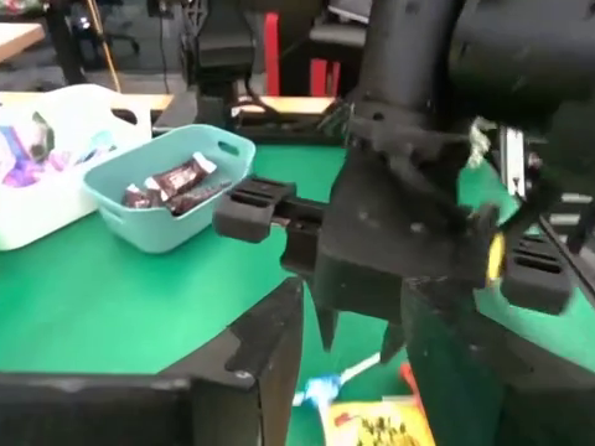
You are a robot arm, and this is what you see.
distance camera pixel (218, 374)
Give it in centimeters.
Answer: 5.7 cm
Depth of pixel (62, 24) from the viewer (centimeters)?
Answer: 171.6 cm
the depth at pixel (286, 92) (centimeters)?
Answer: 90.4 cm
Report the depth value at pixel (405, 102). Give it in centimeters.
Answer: 16.7 cm
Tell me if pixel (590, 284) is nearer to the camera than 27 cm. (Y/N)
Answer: N
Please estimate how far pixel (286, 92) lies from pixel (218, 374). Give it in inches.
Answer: 35.6 in
